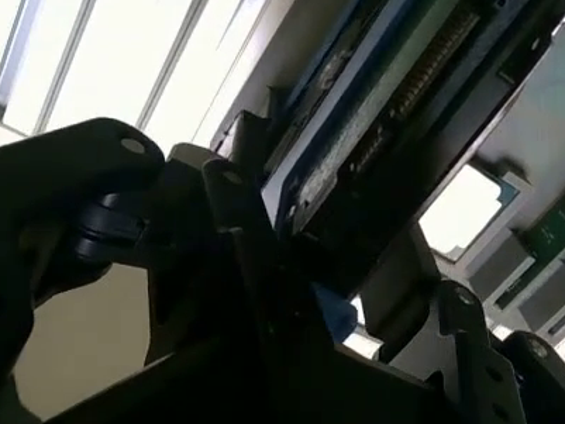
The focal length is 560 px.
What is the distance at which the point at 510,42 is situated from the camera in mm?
87

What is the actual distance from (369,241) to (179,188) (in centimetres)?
3.7

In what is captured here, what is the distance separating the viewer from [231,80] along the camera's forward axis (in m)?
0.25

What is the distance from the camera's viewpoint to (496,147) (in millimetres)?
253

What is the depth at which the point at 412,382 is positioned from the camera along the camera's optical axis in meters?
0.09

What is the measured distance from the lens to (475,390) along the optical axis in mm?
82

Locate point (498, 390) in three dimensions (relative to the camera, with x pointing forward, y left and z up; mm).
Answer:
(85, -34, -28)

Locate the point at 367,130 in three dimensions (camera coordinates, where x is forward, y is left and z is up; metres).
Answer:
(0.100, -0.015, 0.015)

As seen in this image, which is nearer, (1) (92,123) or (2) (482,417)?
(2) (482,417)

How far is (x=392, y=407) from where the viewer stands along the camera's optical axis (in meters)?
0.08

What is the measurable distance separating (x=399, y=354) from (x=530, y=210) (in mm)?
186

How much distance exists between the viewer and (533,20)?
0.279 feet

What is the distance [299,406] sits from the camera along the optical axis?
0.218 ft

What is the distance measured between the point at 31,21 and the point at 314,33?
0.394 ft

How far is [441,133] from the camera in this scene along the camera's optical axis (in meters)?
0.10

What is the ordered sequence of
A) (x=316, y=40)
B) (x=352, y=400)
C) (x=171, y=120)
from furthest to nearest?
(x=171, y=120) > (x=316, y=40) > (x=352, y=400)

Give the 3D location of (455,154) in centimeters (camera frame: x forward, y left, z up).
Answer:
(9.6, -3.0, 1.0)

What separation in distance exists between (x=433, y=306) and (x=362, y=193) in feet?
0.10

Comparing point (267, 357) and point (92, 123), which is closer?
point (267, 357)

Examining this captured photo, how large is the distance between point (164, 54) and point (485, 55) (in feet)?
0.59

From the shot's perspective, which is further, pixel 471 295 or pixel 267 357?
pixel 471 295

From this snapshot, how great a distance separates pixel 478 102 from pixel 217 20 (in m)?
0.17

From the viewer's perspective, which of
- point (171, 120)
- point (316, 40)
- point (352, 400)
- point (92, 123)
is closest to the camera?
point (352, 400)
